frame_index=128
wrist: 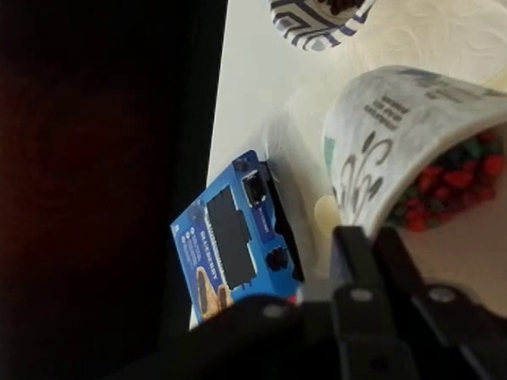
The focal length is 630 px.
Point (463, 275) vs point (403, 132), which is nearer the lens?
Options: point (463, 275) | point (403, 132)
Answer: point (403, 132)
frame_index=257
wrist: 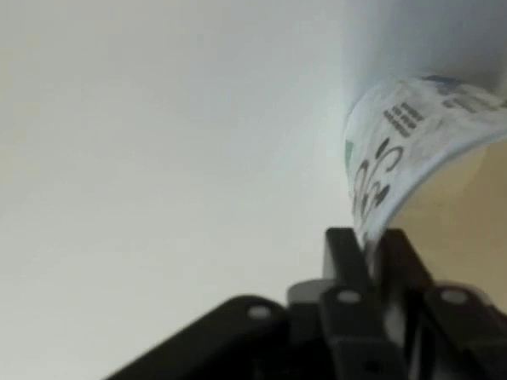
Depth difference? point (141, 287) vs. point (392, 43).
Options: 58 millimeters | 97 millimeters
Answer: 58 millimeters
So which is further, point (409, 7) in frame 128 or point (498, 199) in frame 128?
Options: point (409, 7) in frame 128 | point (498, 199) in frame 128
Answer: point (409, 7) in frame 128
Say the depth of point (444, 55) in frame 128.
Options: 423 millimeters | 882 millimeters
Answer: 423 millimeters
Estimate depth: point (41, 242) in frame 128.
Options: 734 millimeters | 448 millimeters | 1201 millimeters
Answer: 1201 millimeters
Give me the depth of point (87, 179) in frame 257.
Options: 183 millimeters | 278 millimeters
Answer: 278 millimeters
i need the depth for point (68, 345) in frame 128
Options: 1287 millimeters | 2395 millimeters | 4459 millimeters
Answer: 1287 millimeters
